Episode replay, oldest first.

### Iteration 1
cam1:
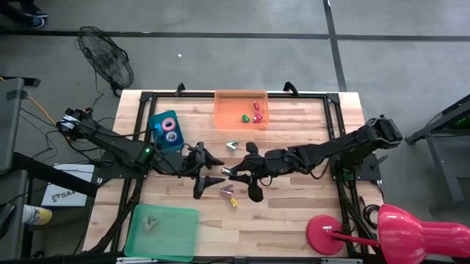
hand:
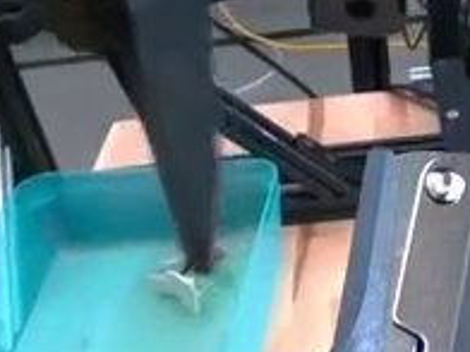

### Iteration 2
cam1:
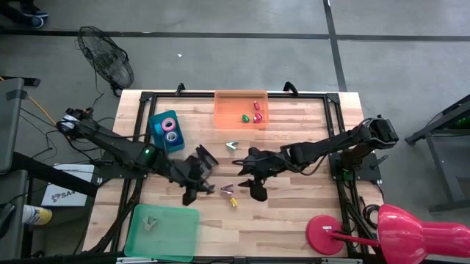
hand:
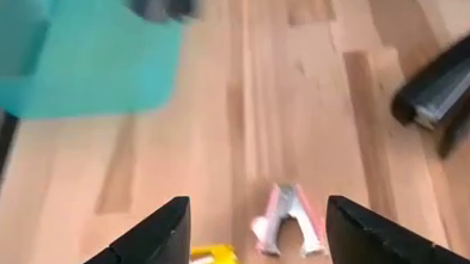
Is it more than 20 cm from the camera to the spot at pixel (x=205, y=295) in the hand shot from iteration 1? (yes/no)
Yes
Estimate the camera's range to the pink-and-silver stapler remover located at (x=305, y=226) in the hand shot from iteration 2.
25.6 cm
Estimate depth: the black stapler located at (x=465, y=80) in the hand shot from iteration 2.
27.8 cm
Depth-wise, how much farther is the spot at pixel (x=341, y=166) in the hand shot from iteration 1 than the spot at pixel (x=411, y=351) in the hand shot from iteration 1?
49.4 cm
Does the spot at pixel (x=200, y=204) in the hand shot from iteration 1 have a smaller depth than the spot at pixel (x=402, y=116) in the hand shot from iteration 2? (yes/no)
Yes
